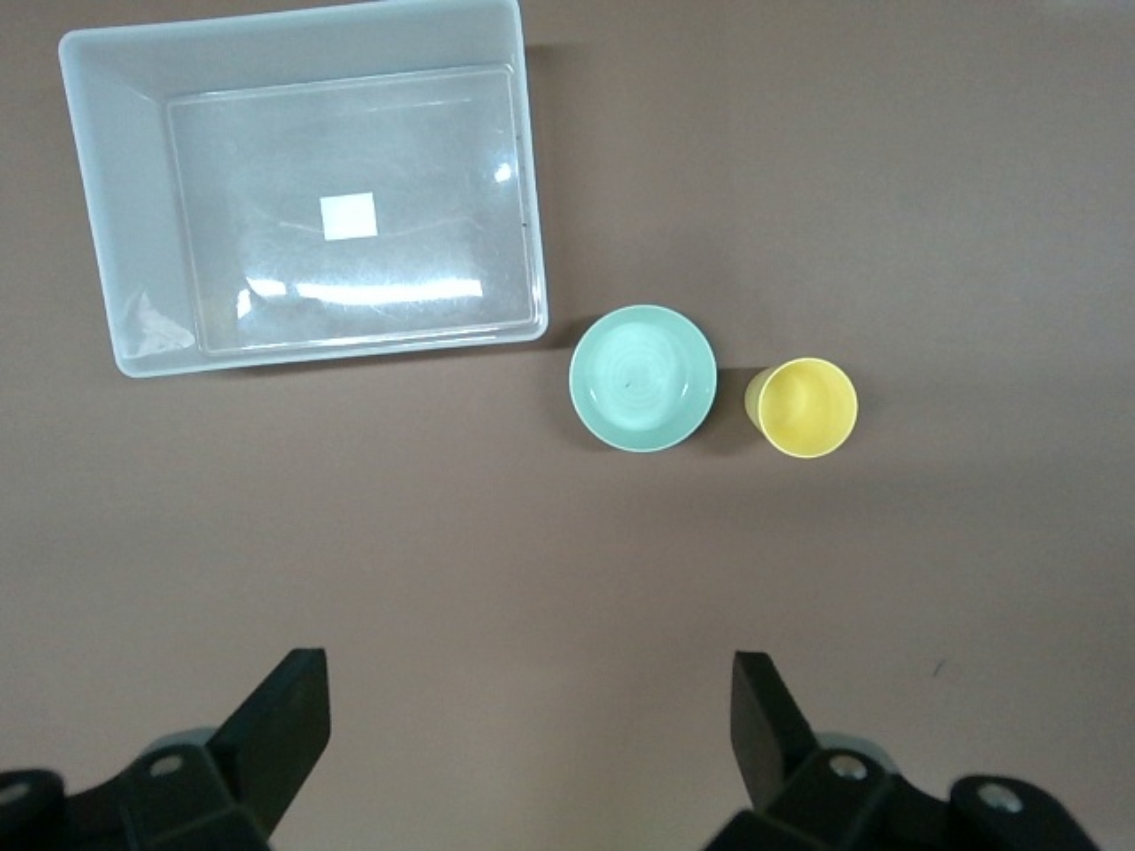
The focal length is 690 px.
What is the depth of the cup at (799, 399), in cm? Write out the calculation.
True size ≈ 8.2 cm
Opposite edges: (787, 362), (819, 456)
Apparent size = √((819 - 787)² + (456 - 362)²) = 99 px
Depth = focal length · true size / apparent size = 690 · 8.2 / 99 = 57.2 cm
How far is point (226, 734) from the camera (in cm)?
11.6
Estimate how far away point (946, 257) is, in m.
0.59
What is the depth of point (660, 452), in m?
0.61
